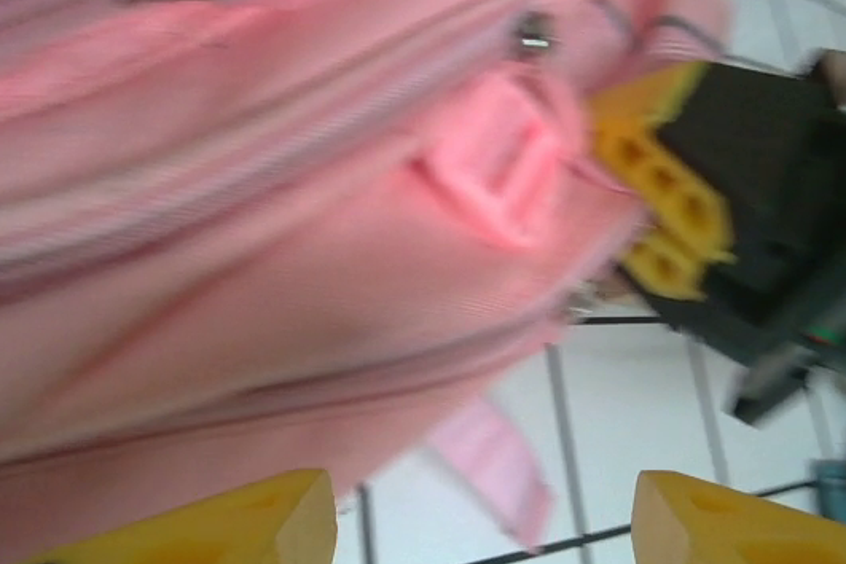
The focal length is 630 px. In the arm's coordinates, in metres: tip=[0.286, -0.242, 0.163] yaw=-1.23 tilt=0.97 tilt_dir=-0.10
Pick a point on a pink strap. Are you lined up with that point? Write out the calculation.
Pink strap: at (480, 442)
Spot straight below the gripper: (246, 510)
Offset right in the image ≈ 0.093 m
Offset up in the image ≈ 0.029 m
Image right, in the arm's axes = (cos(yaw), sin(yaw)) = (cos(-1.23), sin(-1.23)) = (0.334, -0.942)
Image up, in the arm's axes = (-sin(yaw), cos(yaw)) = (0.942, 0.334)
Move = offset right × image right + offset up × image up = 0.093 × (0.334, -0.942) + 0.029 × (0.942, 0.334) = (0.058, -0.078) m
Goal = tip + move = (0.286, -0.242) + (0.058, -0.078) = (0.344, -0.320) m
Distance to move = √(0.058² + (-0.078)²) = 0.097 m
Lined up (within 0.02 m)? 0.097 ≥ 0.02, so no
